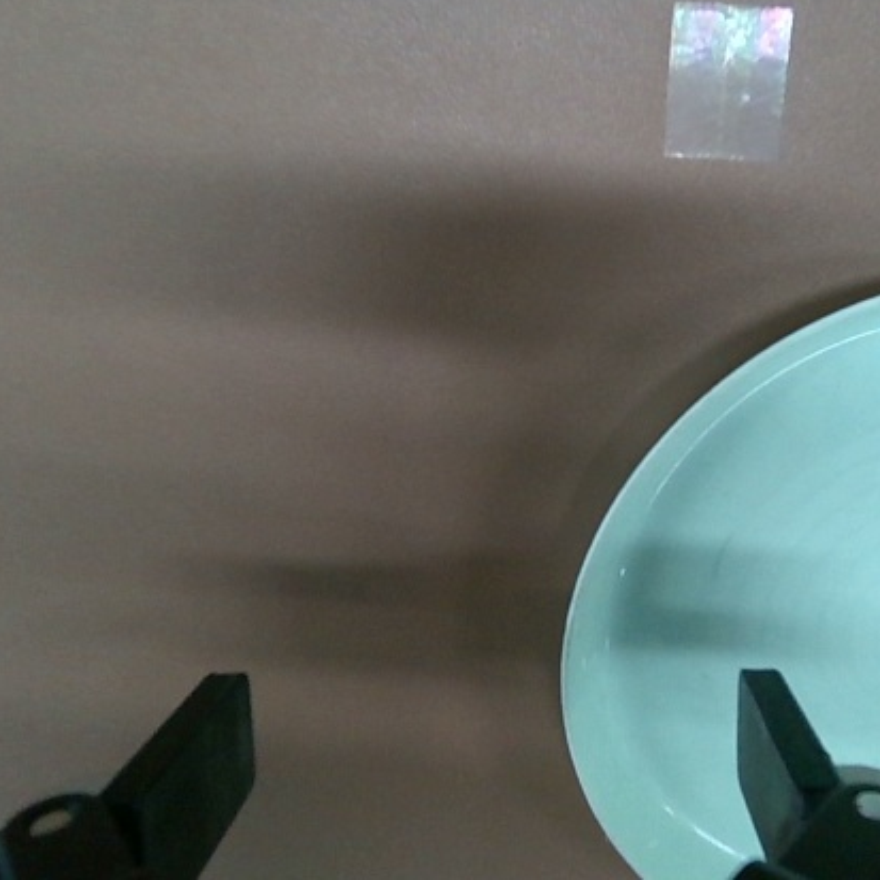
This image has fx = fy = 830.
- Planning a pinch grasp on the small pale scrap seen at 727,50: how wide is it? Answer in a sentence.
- Measured across, the small pale scrap seen at 727,50 comes to 23 millimetres.
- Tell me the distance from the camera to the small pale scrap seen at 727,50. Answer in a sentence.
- The range from the camera to the small pale scrap seen at 727,50 is 165 millimetres.
